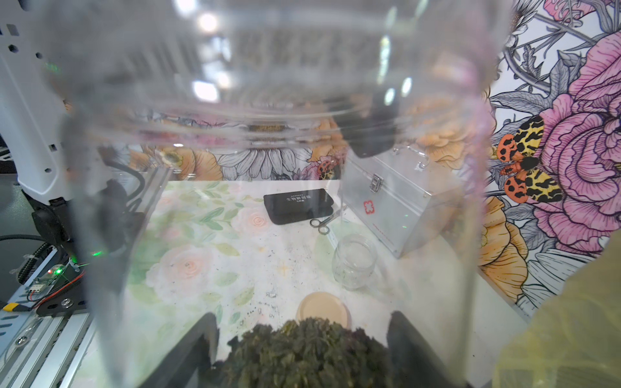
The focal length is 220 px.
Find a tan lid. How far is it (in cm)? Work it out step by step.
Pixel: (320, 305)
Endpoints: (300, 304), (348, 312)
Size in the image = sqrt((348 - 300)^2 + (312 - 304)^2) = 49 px
True size: about 8.1 cm
Distance = focal length * true size / size in the image = 220 * 8.1 / 49 = 36.4 cm
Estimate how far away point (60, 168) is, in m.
0.277
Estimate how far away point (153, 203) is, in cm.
49.6
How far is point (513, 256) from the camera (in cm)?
45.4
